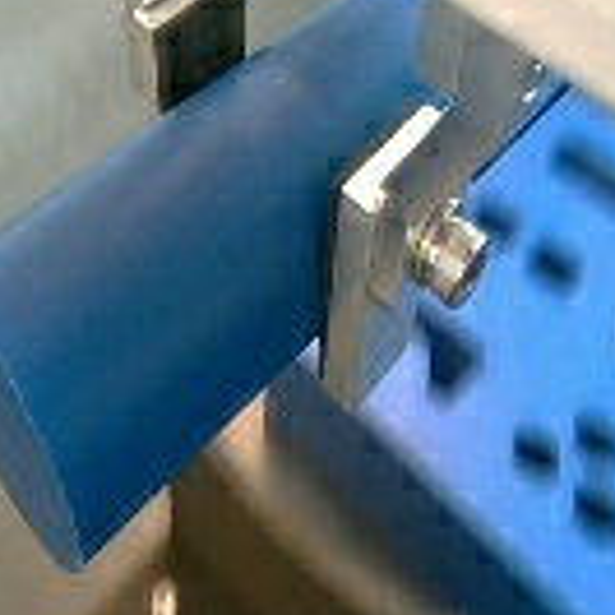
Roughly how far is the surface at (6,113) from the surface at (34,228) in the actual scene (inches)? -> about 12.0 inches
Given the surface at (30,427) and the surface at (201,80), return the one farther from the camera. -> the surface at (201,80)
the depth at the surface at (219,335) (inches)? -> about 4.5 inches
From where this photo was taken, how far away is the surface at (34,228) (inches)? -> about 4.3 inches
